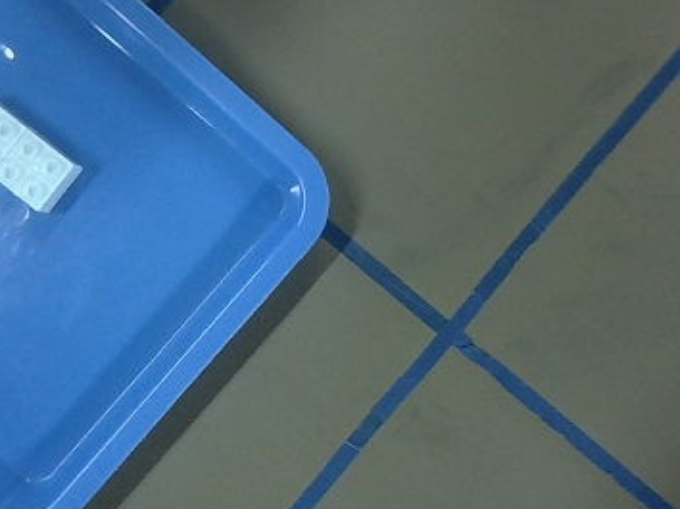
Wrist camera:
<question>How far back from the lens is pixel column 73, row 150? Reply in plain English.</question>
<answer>The distance between the lens and pixel column 73, row 150 is 50.2 cm.</answer>
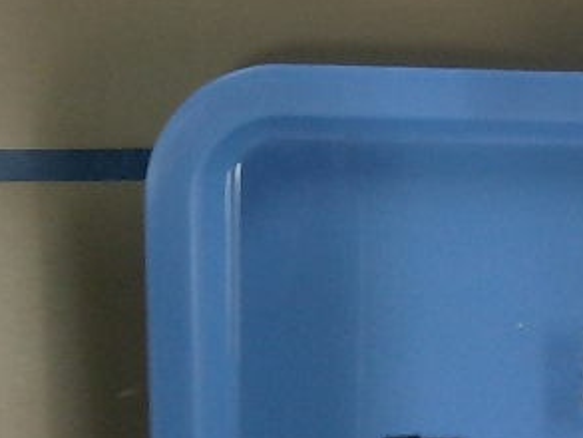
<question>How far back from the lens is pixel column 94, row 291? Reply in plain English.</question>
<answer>The distance between the lens and pixel column 94, row 291 is 29.2 cm.</answer>
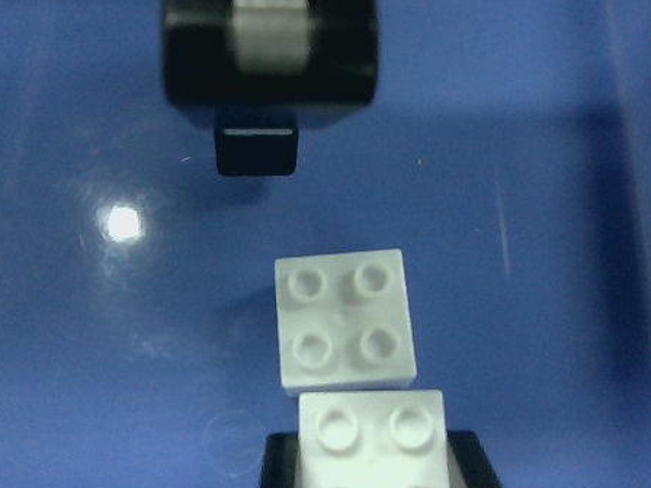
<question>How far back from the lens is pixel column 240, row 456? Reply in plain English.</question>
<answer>The distance between the lens and pixel column 240, row 456 is 17.2 cm.</answer>
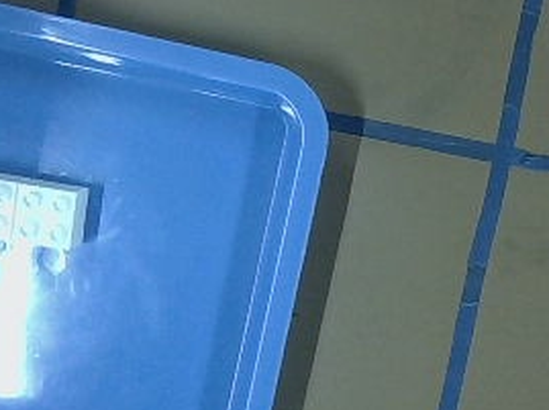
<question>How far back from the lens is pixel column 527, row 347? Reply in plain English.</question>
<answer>The distance between the lens and pixel column 527, row 347 is 51.4 cm.</answer>
